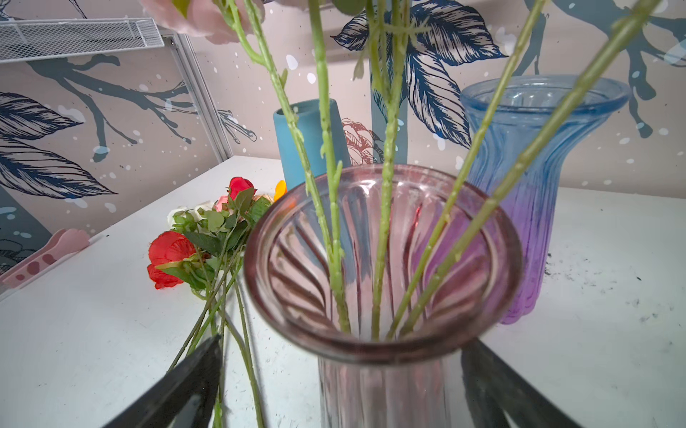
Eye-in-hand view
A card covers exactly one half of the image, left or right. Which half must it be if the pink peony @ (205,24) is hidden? left
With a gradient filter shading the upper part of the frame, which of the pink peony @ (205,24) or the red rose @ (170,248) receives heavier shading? the pink peony
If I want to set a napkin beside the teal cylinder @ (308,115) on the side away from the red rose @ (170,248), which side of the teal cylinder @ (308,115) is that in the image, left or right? right
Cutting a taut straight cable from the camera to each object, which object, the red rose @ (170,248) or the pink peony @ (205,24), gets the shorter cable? the pink peony
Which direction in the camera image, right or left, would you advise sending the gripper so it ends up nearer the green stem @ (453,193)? right
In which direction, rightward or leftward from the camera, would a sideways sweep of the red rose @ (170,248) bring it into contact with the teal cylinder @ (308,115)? rightward
